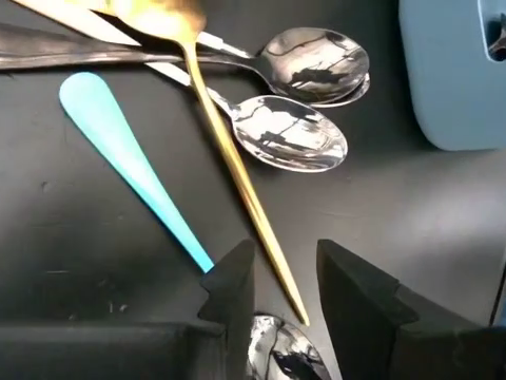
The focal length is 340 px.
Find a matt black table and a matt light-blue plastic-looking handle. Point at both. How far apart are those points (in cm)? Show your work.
Matt black table: at (7, 211), depth ≈ 10.6 cm
Matt light-blue plastic-looking handle: at (129, 164), depth ≈ 12.2 cm
Gap across the image ≈ 3.6 cm
Depth gap = 12.2 − 10.6 = 1.6 cm
Total distance = √(gap across the image² + depth gap²) = √(3.6² + 1.6²) = 3.9 cm
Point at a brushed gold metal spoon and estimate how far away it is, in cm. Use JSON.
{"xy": [228, 158], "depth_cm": 13.8}
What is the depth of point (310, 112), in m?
0.15
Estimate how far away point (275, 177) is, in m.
0.16
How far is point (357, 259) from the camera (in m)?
0.09
